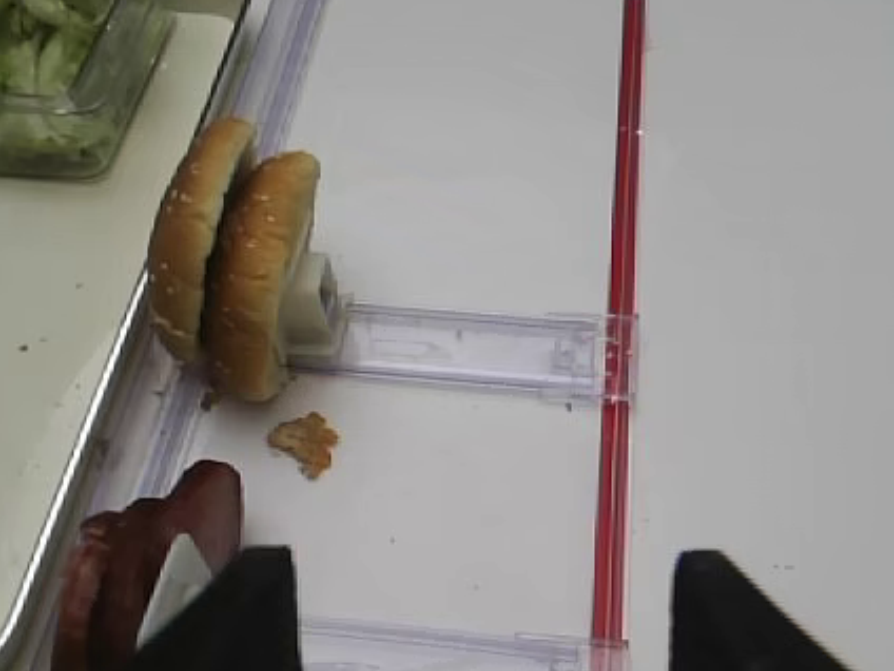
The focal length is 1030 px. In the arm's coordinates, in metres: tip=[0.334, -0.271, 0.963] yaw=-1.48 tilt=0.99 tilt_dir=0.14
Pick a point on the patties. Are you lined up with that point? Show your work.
Patties: at (125, 577)
Going straight down, the gripper lands: below the picture
Error right in the picture ≈ -0.111 m
Error up in the picture ≈ 0.072 m
Picture right, in the arm's axes = (cos(yaw), sin(yaw)) = (cos(-1.48), sin(-1.48)) = (0.091, -0.996)
Picture up, in the arm's axes = (-sin(yaw), cos(yaw)) = (0.996, 0.091)
Move = error right · picture right + error up · picture up = -0.111 · (0.091, -0.996) + 0.072 · (0.996, 0.091) = (0.062, 0.117) m
Goal = tip + move = (0.334, -0.271) + (0.062, 0.117) = (0.396, -0.154) m
Distance to move = √(0.062² + 0.117²) = 0.132 m
Lined up (within 0.02 m)? 0.132 ≥ 0.02, so no
